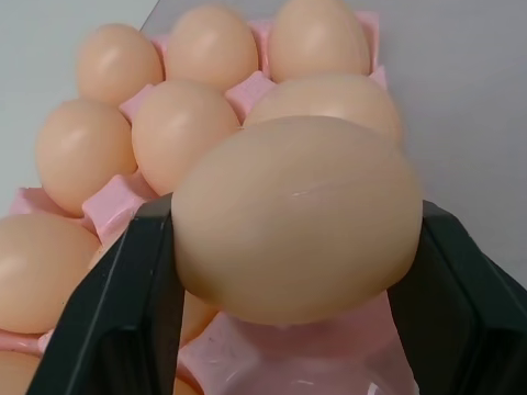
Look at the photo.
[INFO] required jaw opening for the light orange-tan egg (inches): 2
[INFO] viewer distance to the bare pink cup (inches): 4
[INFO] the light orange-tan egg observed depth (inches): 3
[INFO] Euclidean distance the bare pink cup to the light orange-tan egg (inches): 2
